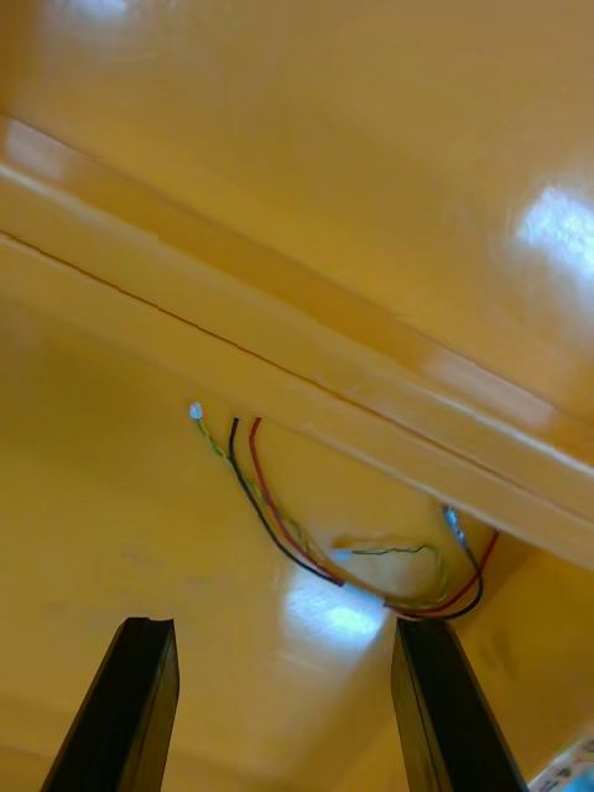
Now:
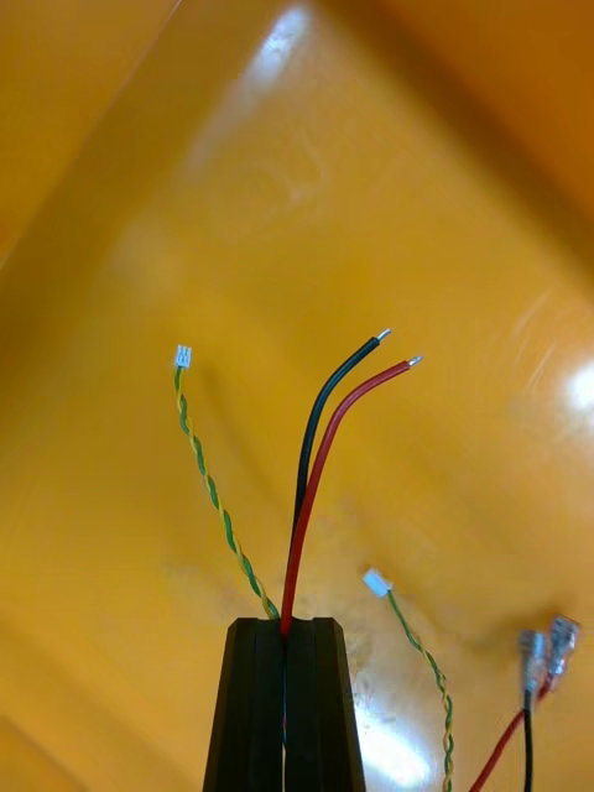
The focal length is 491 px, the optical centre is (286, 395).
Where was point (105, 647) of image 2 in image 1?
[20, 672]
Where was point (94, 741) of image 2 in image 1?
[42, 733]
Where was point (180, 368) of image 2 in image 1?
out of view
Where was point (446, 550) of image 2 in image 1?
[201, 544]
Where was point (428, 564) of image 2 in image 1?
[196, 556]
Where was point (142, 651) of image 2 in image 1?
[45, 666]
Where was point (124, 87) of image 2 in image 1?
out of view
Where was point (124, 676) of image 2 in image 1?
[41, 685]
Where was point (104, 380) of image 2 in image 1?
out of view
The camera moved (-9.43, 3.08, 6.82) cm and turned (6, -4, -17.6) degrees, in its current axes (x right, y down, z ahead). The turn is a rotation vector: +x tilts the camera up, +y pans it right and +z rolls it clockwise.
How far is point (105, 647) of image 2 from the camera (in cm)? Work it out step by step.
Match in image 1: (20, 672)
Lens distortion: small
Without the rotation = (20, 672) rotated by (-6, 4, 17.6) degrees = (-30, 637)
Shift in x = -30 - 105 = -135 px
Pixels from centre = -30 - 286 = -316 px
Depth = (focal length × move right - pixels from centre × move ahead) / shift = (491 × (-9.43) - (-316) × 6.82) / (-135) = (-4630.13 - (-2155.12)) / (-135) = -2475.01 / (-135) = 18.3 cm
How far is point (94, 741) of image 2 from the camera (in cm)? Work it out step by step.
Match in image 1: (42, 733)
Lens distortion: too large to triangulate
Depth ≈ 18.6 cm
